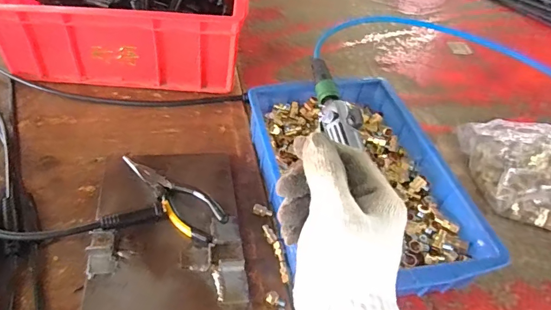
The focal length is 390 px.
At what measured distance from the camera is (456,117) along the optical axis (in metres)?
0.689

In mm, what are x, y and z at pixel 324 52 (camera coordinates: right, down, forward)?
(89, -200, 769)

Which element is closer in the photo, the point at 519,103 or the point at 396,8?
the point at 519,103

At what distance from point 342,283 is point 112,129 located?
44.4 cm

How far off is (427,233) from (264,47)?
44.7 cm

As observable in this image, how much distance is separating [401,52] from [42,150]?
67.4cm

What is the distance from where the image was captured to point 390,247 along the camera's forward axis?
29.1cm

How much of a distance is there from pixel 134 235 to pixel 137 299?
75 millimetres

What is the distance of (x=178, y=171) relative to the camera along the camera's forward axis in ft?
1.686

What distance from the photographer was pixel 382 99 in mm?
595

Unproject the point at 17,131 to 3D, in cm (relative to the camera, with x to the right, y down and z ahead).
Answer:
(-39.4, -3.4, 53.2)

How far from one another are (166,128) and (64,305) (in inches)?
11.19

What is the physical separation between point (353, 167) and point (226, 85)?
37.8 cm

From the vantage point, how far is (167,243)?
0.451m

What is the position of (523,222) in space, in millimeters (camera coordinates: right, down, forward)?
(302, 82, 567)

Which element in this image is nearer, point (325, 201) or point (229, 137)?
point (325, 201)

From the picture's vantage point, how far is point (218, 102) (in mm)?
642

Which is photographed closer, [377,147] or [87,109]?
[377,147]

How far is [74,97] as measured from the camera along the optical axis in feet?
1.981

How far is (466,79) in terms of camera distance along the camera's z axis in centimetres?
76.7

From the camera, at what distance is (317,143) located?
0.307m

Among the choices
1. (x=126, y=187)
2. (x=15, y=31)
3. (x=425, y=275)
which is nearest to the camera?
(x=425, y=275)

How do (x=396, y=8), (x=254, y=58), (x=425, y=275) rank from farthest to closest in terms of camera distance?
1. (x=396, y=8)
2. (x=254, y=58)
3. (x=425, y=275)
